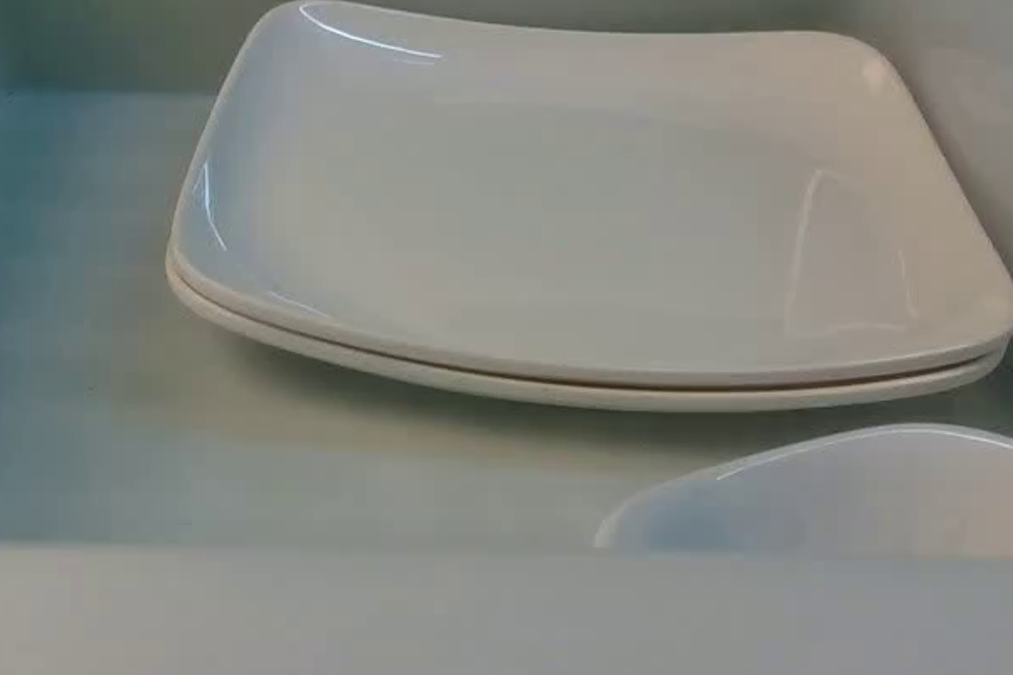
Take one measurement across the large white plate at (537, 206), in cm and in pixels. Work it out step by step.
True size ≈ 23.6 cm
Edge pixels: (188, 175), (979, 226)
Size in pixels = √((979 - 188)² + (226 - 175)²) = 793 px
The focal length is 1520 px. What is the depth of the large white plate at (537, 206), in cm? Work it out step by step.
Depth = focal length · true size / size in pixels = 1520 · 23.6 / 793 = 45.2 cm
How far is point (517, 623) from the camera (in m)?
0.136
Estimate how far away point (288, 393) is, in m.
0.425
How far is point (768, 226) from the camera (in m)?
0.476
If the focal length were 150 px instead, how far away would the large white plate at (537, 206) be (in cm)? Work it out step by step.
Depth = focal length · true size / size in pixels = 150 · 23.6 / 793 = 4.5 cm
